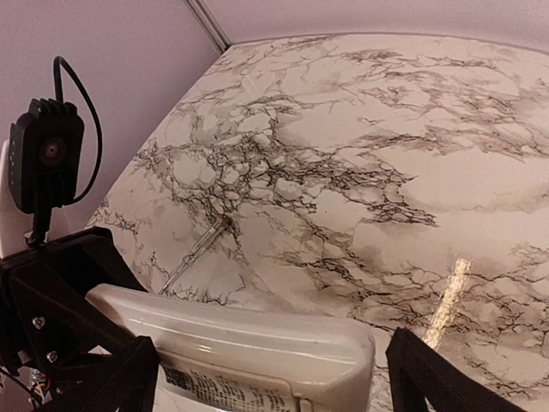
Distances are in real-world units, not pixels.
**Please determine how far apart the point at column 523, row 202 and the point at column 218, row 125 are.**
43.3 centimetres.

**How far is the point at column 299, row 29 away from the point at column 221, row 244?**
48.4 centimetres.

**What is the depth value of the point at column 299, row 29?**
55.1 centimetres.

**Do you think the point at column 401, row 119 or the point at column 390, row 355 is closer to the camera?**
The point at column 390, row 355.

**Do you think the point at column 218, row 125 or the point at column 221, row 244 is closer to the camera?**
The point at column 221, row 244.

